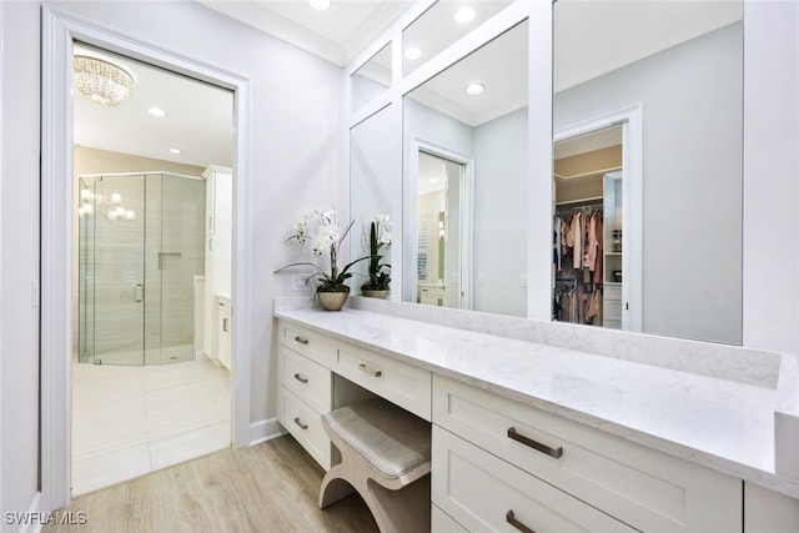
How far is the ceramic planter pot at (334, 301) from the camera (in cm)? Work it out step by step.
Edges: (316, 296), (348, 295)
Actual size ≈ 21.7 cm
Size in pixels = √((348 - 316)² + (296 - 295)²) = 32 px
Focal length ≈ 330 px
Depth = focal length × actual size / size in pixels = 330 × 21.7 / 32 = 223.8 cm
